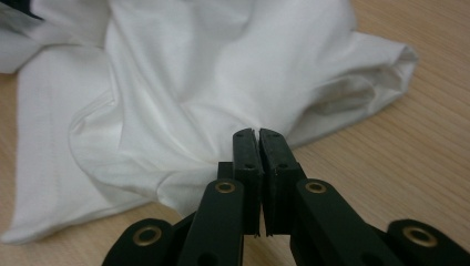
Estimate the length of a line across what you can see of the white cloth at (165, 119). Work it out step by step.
Real size ~ 19.1 cm
Endpoints: (18, 122), (363, 117)
Size in the image = sqrt((363 - 18)**2 + (122 - 117)**2) = 345 px
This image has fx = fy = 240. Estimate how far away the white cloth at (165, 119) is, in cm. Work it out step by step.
Depth = focal length * real size / size in the image = 240 * 19.1 / 345 = 13.3 cm
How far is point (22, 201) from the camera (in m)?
0.124
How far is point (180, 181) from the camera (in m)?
0.096
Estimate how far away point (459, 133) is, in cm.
13.0
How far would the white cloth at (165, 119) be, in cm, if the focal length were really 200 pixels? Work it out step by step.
Depth = focal length * real size / size in the image = 200 * 19.1 / 345 = 11.1 cm
